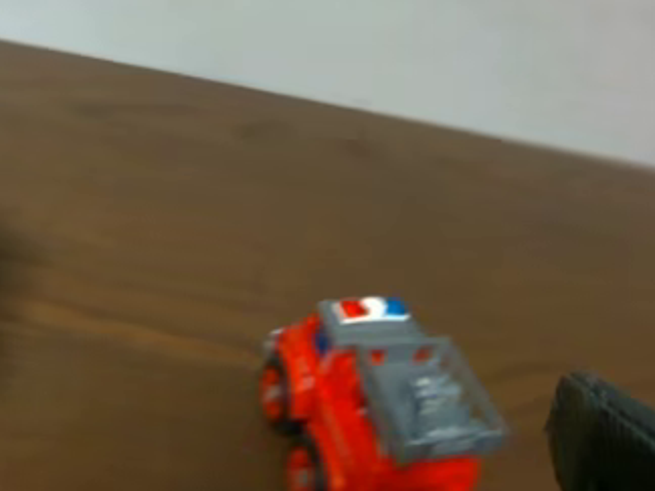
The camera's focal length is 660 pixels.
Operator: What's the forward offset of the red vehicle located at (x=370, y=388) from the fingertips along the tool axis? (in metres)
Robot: About 0.110 m, forward only.
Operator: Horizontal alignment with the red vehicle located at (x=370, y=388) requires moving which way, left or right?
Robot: Confirmed: right.
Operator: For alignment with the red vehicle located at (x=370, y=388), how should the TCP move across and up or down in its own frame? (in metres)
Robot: The gripper should go 0.047 m to the right and 0.095 m down.
